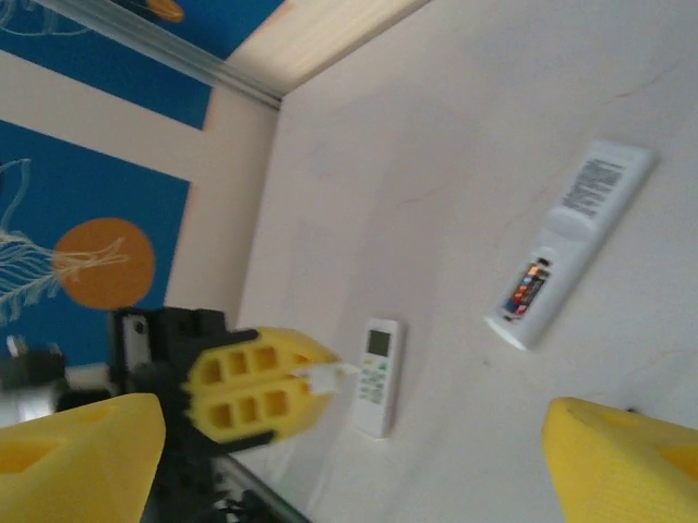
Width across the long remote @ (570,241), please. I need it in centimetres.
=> It measures about 4.6 cm.
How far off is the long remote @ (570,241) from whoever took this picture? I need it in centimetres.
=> About 34.1 cm.
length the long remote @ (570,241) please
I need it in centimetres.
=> Estimated 18.2 cm.
